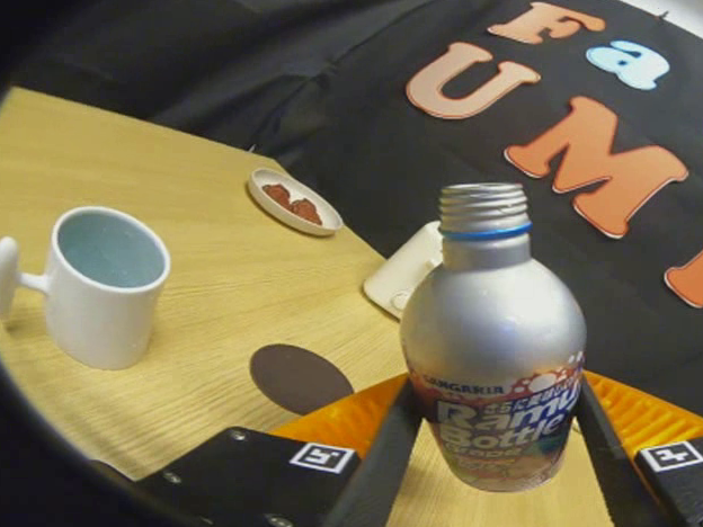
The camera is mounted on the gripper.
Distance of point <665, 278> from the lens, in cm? I'd say 63.0 cm.
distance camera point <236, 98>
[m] Close to 0.805 m.
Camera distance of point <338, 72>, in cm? I'd say 88.6 cm.
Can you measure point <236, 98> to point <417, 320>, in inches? It's about 35.3 in.
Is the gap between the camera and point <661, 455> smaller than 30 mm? no
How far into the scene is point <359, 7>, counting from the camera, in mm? 766 mm or so.
